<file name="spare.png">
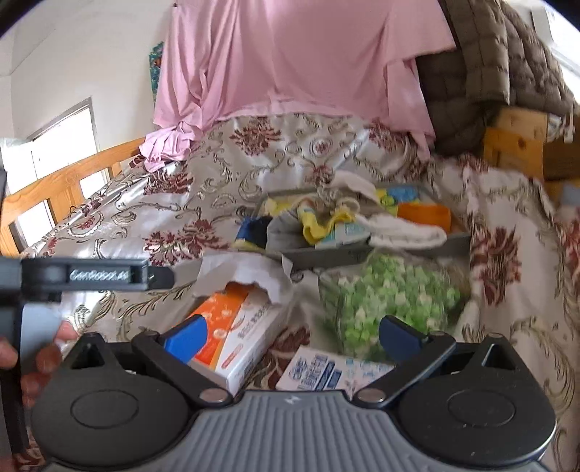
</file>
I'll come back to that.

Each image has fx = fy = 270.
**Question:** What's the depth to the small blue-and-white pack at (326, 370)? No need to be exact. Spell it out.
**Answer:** twenty-two centimetres

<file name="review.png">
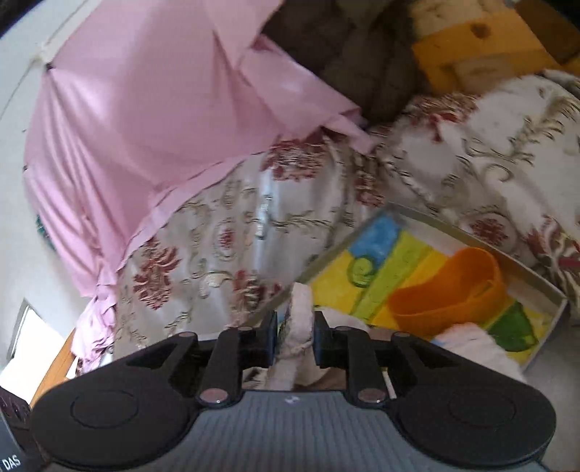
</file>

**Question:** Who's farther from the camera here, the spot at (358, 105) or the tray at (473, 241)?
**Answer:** the spot at (358, 105)

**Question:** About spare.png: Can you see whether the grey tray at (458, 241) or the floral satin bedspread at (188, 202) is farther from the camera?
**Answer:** the floral satin bedspread

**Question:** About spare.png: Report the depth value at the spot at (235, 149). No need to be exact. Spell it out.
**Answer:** sixty-seven centimetres

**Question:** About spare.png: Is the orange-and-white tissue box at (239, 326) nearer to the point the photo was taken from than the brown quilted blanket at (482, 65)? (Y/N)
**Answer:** Y

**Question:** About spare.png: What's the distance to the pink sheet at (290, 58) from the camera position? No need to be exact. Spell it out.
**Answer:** eighty-five centimetres

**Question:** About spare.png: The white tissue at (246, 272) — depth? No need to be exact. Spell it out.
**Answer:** twenty-nine centimetres

